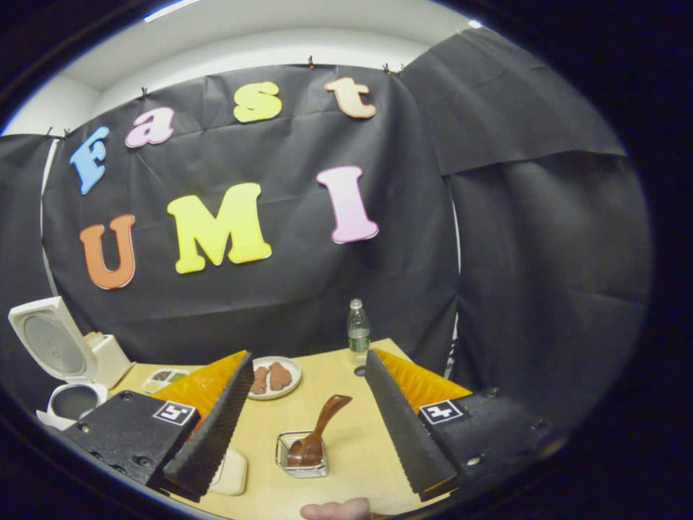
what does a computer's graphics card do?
it handles drawing the images and video you see on the screen.
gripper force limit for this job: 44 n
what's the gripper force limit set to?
44 n
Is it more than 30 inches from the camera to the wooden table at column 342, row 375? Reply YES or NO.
NO.
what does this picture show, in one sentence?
it's a wide fisheye view from a gripper over a tabletop with some kitchen-type items, in front of a black curtain.
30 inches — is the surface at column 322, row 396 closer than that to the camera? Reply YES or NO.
YES.
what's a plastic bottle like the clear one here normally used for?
it's normally used to hold water or another drink.
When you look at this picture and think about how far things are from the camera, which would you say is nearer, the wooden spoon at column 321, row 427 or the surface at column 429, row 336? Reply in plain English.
The wooden spoon at column 321, row 427 is closer.
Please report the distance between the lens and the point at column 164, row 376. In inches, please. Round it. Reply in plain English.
19 inches.
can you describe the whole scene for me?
a gripper with two black and orange jaws is reaching over a light wood table with a few items on it, including a plate of brown food, a bottle and a brown spoon in a small wire basket. behind the table hangs a black cloth with big colorful letters on it. a white appliance with its lid open sits on the left.
